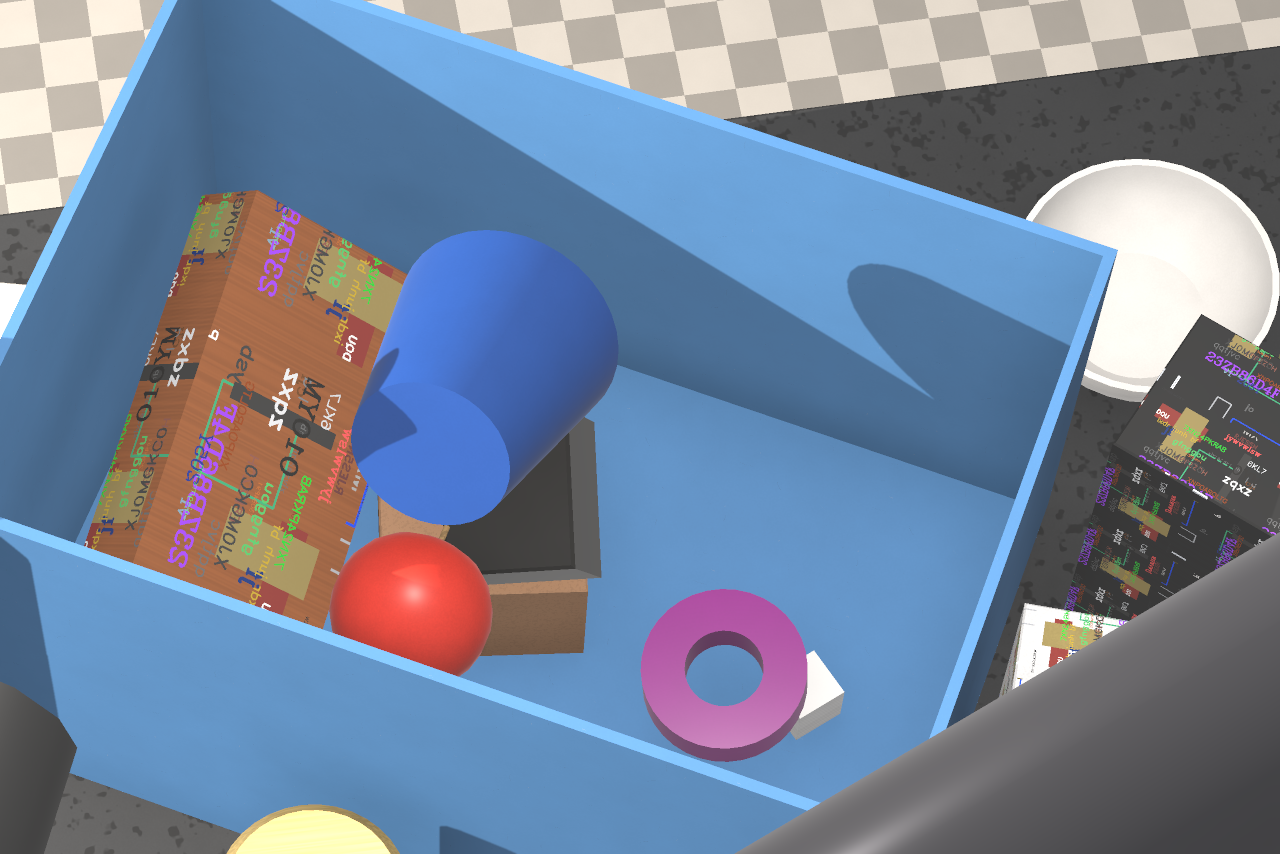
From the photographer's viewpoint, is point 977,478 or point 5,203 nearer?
point 977,478

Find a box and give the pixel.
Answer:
(1185, 477)

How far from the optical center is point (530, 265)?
173.3cm

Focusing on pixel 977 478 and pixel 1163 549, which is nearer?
pixel 1163 549

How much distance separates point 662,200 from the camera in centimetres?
183.0

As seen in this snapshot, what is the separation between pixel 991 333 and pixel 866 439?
0.425 ft

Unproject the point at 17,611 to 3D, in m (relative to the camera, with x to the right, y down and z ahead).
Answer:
(-0.236, 0.070, 1.740)

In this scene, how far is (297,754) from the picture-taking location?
69.53 inches

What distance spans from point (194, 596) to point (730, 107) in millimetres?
1292

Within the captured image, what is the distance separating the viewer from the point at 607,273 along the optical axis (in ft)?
6.23

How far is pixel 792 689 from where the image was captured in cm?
185.4

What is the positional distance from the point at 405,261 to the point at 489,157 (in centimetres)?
11.6

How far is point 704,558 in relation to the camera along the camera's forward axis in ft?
6.31

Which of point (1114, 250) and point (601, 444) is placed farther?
point (601, 444)

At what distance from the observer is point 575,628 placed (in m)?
1.88

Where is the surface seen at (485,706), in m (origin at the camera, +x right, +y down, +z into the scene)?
(-0.056, 0.101, 1.661)

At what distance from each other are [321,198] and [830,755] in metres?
0.32

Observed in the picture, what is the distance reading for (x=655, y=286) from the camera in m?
1.89
